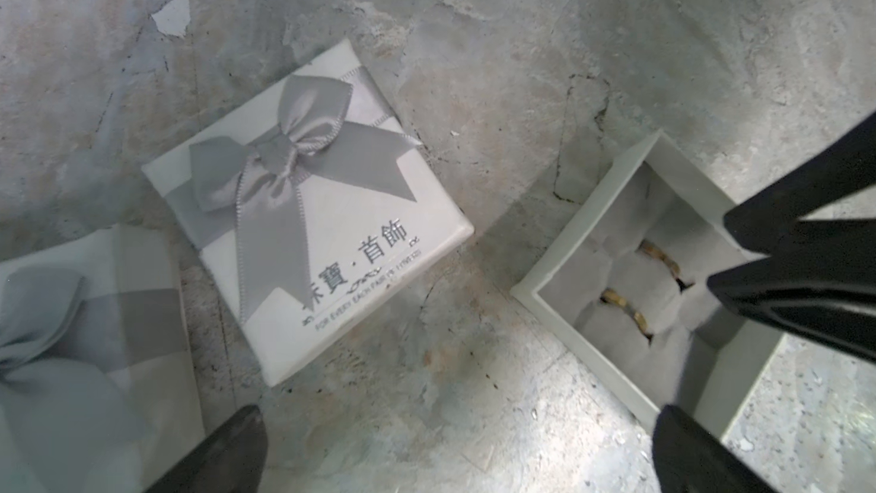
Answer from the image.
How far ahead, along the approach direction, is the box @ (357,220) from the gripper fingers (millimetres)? 42 mm.
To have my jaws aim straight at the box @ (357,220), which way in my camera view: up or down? Up.
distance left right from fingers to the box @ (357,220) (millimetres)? Left: 31 mm.
